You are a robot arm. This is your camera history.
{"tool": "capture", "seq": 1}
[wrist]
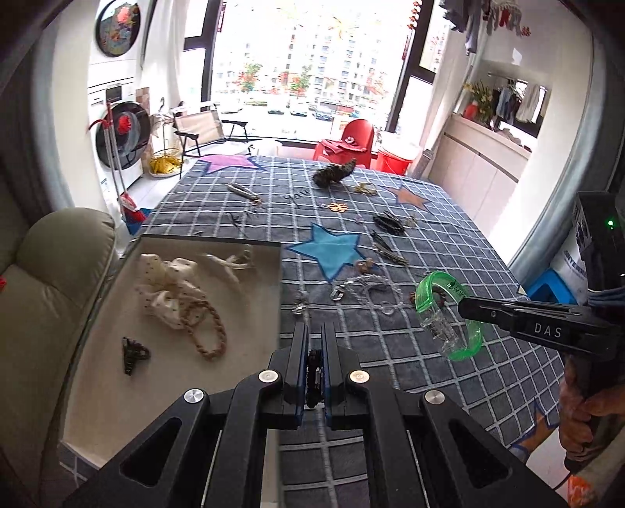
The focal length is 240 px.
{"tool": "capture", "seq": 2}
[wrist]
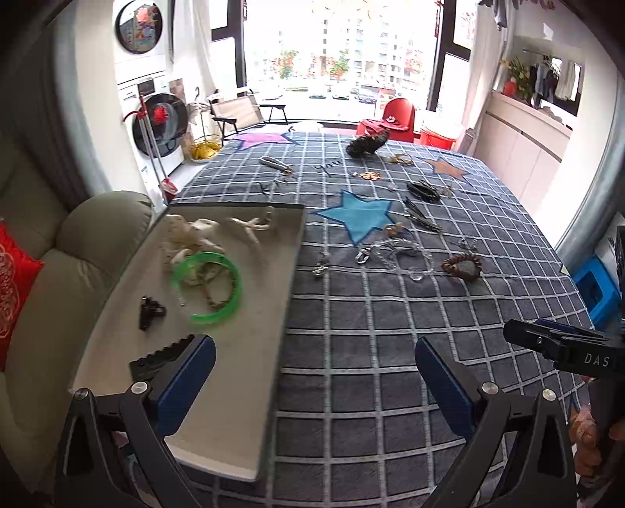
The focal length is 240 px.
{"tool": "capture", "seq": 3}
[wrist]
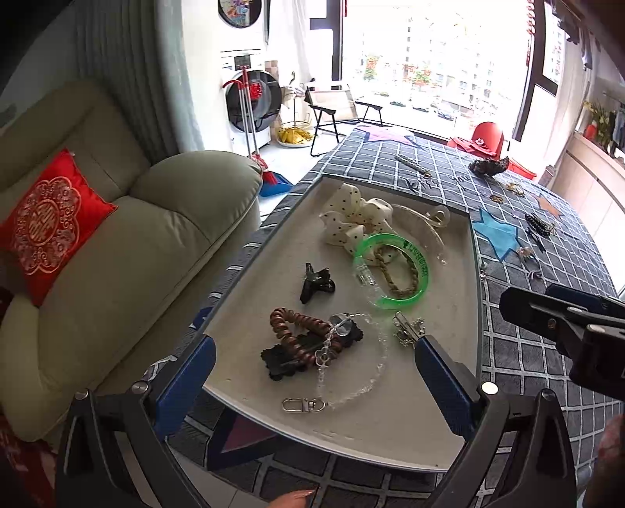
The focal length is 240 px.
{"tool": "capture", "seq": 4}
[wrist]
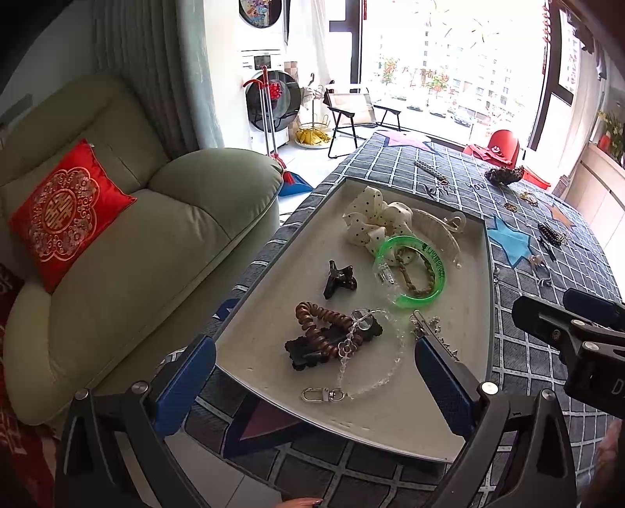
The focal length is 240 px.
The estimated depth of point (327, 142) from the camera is 192.5 centimeters.
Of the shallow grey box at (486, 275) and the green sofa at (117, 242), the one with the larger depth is the green sofa.
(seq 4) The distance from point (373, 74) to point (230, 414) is 244.8 centimeters.
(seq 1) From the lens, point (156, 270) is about 22.8 centimeters away.
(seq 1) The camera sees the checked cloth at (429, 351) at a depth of 26.2 centimeters.
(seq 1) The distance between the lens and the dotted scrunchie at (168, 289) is 23.2 centimeters.
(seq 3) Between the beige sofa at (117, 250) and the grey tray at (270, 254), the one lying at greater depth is the beige sofa.
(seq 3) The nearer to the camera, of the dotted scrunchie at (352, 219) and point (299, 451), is point (299, 451).
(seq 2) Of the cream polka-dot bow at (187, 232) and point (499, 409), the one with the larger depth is the cream polka-dot bow at (187, 232).
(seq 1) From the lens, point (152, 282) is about 22.7 centimeters away.
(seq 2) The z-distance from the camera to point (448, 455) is 13.6 centimeters.
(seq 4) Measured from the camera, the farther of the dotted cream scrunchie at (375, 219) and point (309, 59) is point (309, 59).
